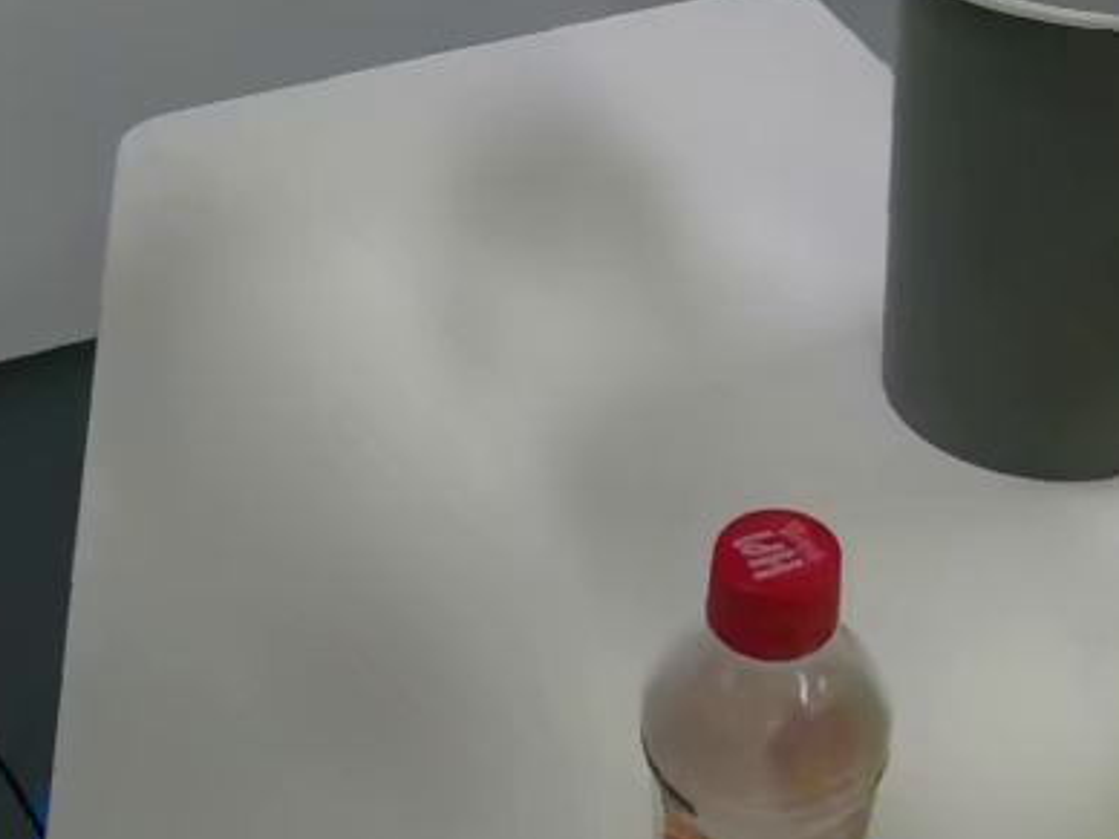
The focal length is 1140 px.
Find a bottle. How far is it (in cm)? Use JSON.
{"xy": [768, 751], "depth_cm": 28.6}
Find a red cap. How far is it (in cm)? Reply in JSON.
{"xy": [768, 586], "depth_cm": 26.0}
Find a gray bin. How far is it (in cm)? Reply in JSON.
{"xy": [1022, 289], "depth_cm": 48.3}
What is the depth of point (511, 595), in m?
0.553
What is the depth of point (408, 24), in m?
1.765
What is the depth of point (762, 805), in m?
0.294
